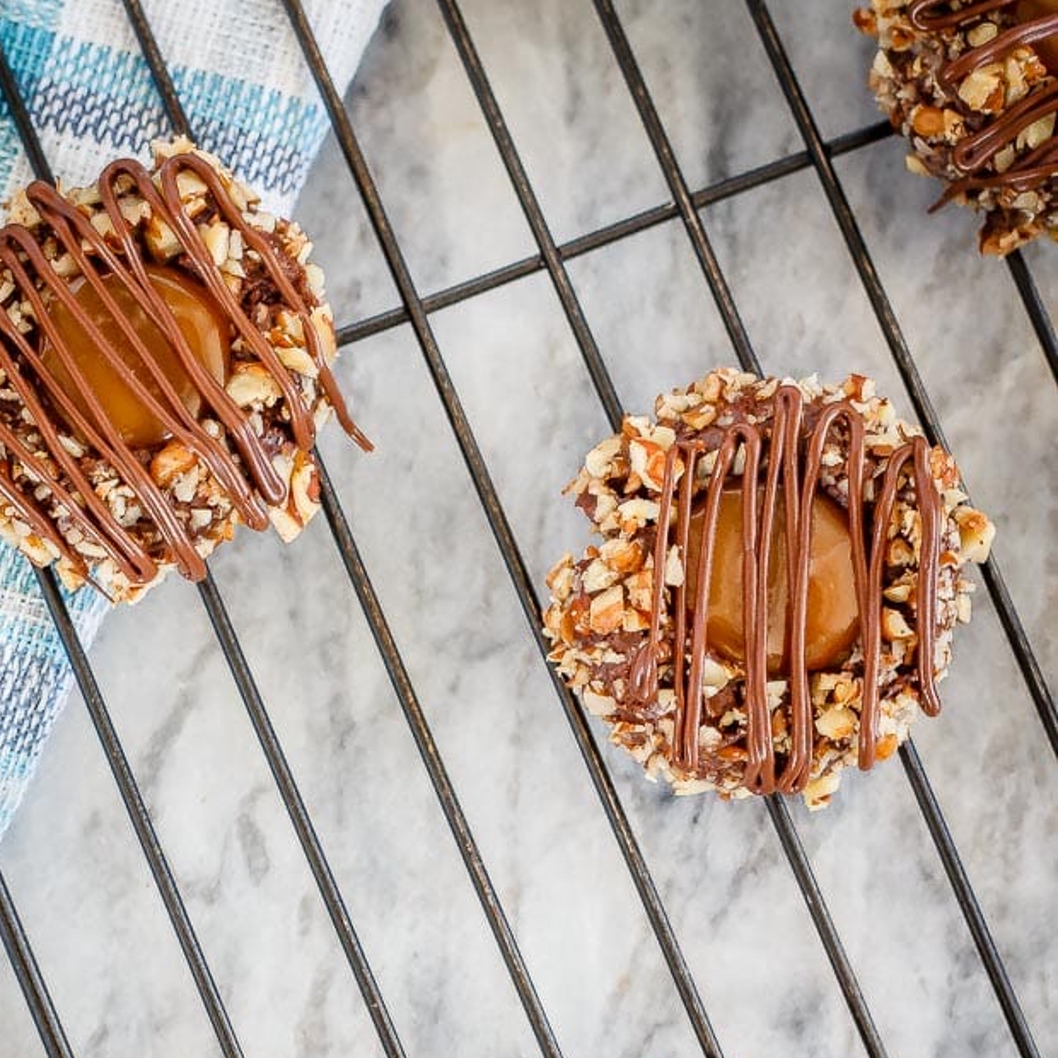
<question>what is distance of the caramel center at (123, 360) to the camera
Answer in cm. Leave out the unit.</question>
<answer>27.4</answer>
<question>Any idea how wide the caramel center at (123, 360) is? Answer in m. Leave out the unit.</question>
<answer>0.021</answer>
